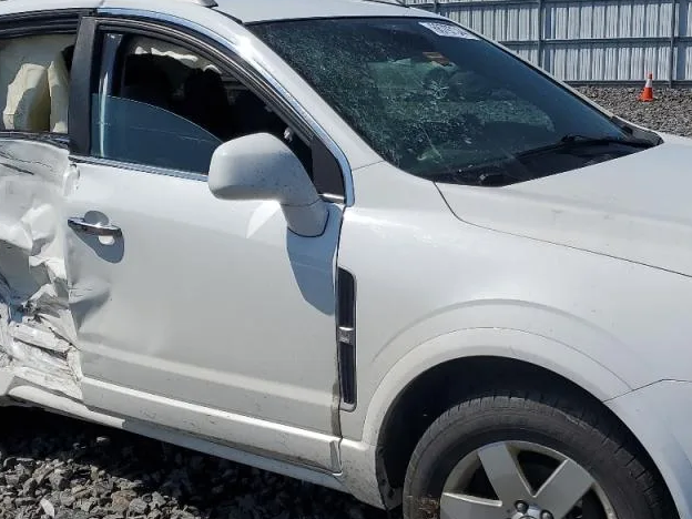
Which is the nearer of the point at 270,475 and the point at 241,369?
the point at 241,369

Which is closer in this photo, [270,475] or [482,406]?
[482,406]

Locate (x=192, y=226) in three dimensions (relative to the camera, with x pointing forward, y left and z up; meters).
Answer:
(3.71, 0.51, 0.11)

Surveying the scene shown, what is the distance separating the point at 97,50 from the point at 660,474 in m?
2.56

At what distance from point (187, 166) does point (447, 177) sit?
0.96 metres

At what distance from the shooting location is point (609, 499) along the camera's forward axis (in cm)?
291

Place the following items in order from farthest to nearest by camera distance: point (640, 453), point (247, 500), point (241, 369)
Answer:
point (247, 500)
point (241, 369)
point (640, 453)

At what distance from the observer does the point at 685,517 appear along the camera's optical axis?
281 cm

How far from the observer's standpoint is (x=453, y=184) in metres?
3.36

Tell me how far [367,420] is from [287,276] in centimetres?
51

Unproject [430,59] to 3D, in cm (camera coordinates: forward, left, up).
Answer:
(428, -33, 76)

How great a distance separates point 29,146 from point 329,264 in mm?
1568

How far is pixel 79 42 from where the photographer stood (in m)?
4.24

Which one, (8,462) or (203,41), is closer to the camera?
(203,41)

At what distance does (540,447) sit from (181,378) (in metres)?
1.36

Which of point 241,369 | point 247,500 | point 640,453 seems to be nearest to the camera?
point 640,453

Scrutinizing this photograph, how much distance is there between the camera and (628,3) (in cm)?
2339

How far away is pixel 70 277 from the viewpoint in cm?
410

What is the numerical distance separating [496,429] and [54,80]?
7.98ft

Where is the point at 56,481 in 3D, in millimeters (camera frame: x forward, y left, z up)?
(4556, 1184, -910)

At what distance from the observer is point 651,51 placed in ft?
76.2

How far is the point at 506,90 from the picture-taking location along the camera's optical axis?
4251 millimetres

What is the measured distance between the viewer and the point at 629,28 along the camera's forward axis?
2346cm
